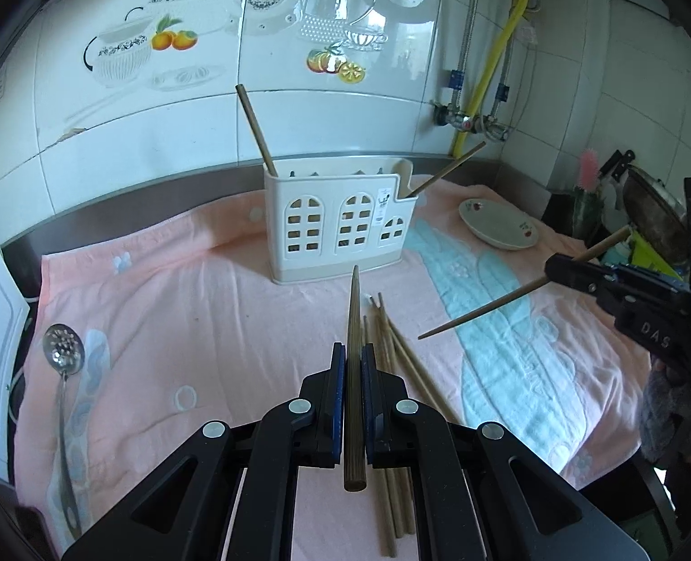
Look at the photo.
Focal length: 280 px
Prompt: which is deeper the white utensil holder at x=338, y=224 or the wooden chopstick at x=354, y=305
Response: The white utensil holder

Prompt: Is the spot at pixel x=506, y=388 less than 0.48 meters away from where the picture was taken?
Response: Yes

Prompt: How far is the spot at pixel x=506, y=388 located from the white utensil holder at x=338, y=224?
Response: 0.273 meters

